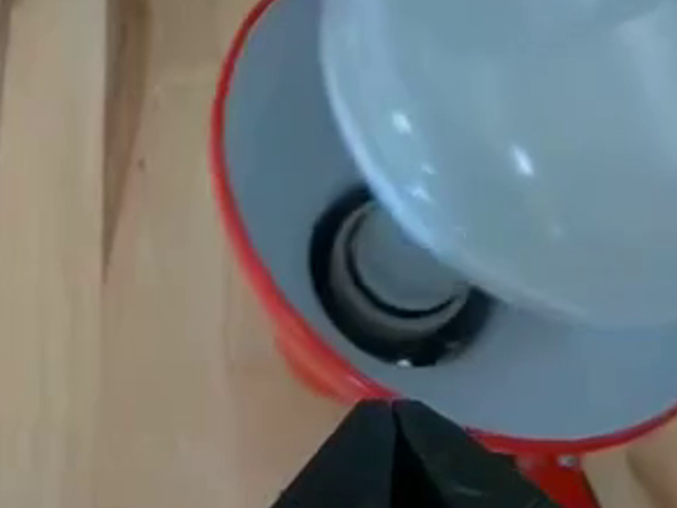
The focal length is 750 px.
Q: Camera-to-surface at x=133, y=56 range? Roughly is fine.
A: 33 cm.
Q: How far back from the lens is the surface at x=643, y=156? Roughly is fine.
A: 12 cm.
Q: The surface at x=73, y=209 from the surface at x=348, y=504, distance? Roughly is fine.
A: 25 cm.
